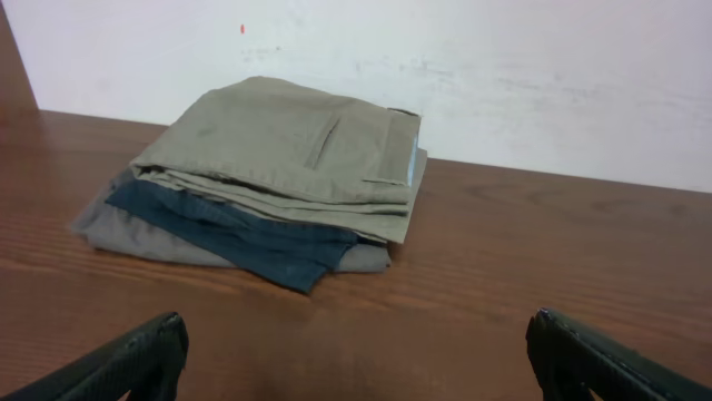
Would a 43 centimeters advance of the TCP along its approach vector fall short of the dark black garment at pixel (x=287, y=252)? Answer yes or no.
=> No.
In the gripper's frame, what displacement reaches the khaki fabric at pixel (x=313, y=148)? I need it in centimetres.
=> left by 5, down by 6 and forward by 33
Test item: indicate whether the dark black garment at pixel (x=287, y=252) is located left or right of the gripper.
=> left
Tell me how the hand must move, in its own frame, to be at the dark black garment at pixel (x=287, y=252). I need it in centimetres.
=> left by 7, down by 12 and forward by 21
